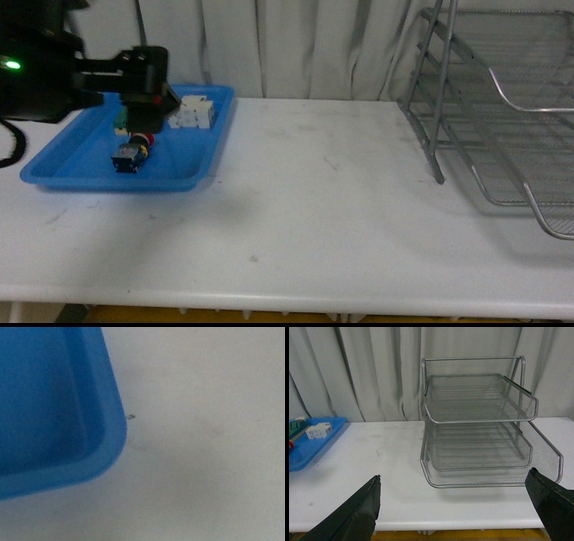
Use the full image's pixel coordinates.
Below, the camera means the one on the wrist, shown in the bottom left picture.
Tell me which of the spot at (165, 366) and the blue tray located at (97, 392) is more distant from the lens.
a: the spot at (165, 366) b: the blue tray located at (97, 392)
a
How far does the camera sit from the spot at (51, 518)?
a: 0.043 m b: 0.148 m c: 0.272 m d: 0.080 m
c
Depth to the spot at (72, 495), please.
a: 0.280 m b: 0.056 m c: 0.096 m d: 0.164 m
a
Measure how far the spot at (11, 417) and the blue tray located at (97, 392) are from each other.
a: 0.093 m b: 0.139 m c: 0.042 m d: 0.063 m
d
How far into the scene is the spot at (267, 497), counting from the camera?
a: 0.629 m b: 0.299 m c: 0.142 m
b
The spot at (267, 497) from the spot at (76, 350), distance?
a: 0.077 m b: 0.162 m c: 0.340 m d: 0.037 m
b
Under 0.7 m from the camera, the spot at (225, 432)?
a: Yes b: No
a
